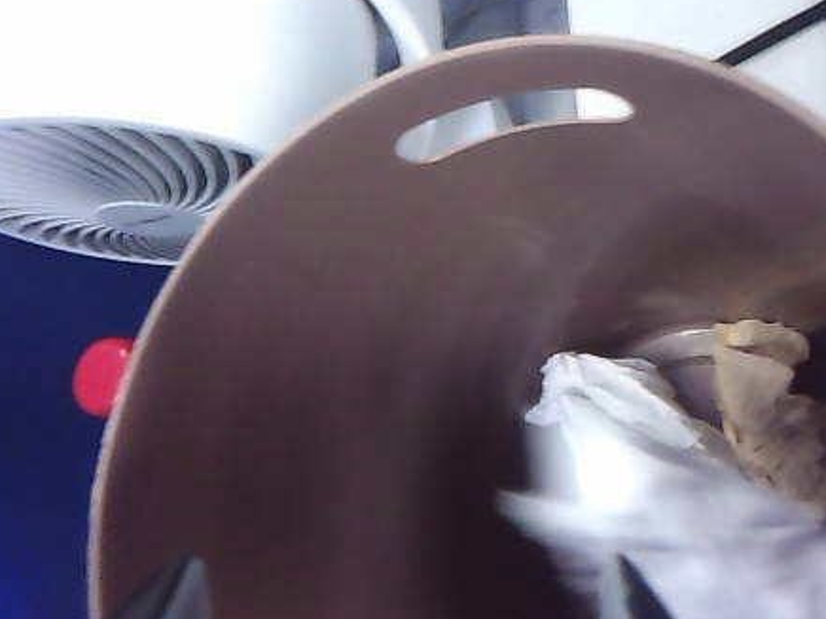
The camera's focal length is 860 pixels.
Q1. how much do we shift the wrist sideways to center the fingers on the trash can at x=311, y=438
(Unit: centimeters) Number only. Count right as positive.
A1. -4.8

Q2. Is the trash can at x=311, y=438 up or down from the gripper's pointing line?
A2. down

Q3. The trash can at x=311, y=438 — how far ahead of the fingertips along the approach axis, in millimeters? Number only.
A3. 146

